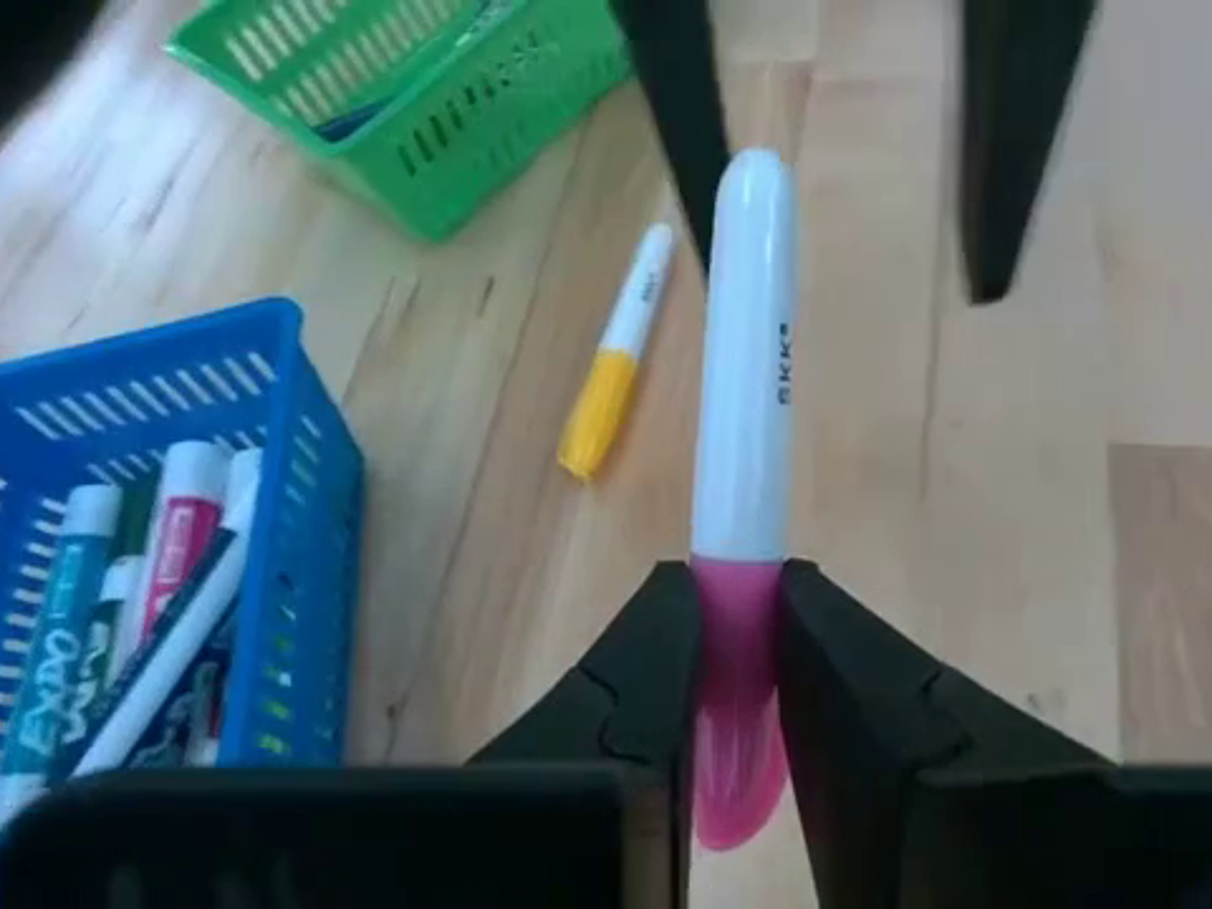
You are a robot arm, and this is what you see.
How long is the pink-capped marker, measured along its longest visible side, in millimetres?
87 mm
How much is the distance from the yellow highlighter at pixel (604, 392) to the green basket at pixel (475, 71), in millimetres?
110 mm
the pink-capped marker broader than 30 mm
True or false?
false
